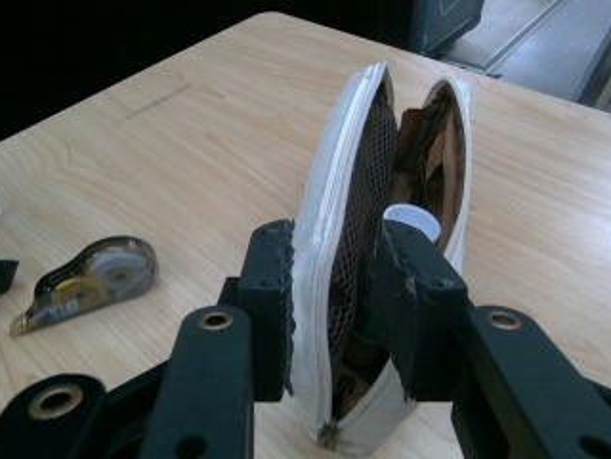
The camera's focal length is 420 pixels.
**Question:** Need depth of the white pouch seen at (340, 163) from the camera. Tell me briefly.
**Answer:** The white pouch seen at (340, 163) sits 0.182 metres from the camera.

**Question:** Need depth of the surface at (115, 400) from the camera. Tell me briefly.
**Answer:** The surface at (115, 400) sits 0.061 metres from the camera.

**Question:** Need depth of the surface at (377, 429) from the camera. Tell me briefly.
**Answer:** The surface at (377, 429) sits 0.174 metres from the camera.

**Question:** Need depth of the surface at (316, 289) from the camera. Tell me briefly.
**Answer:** The surface at (316, 289) sits 0.149 metres from the camera.

